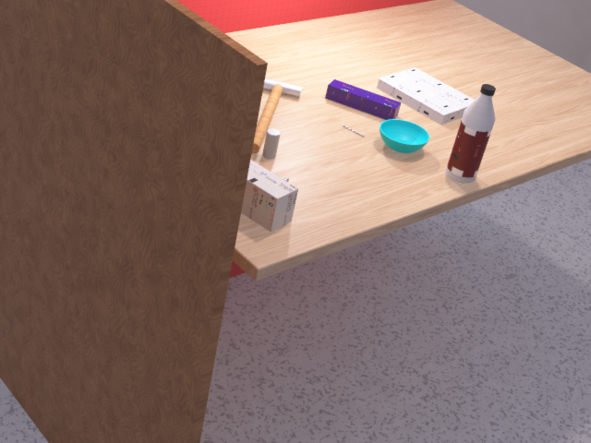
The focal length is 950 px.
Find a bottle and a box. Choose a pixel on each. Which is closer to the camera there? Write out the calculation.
Bottle: pixel (472, 137), depth ≈ 201.9 cm
Box: pixel (362, 100), depth ≈ 226.7 cm
Comparison: 201.9 < 226.7
Closer: bottle
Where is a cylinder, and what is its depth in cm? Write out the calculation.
Location: (271, 144)
Opposite edges: (268, 158), (274, 130)
Apparent span = √((274 - 268)² + (158 - 130)²) = 29 px
True span ≈ 6.2 cm
Distance = focal length × true span / apparent span = 950 × 6.2 / 29 = 203.1 cm
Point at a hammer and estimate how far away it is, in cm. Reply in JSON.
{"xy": [271, 106], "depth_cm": 216.4}
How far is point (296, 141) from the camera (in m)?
2.099
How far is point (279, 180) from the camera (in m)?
1.801
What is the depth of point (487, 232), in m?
3.649
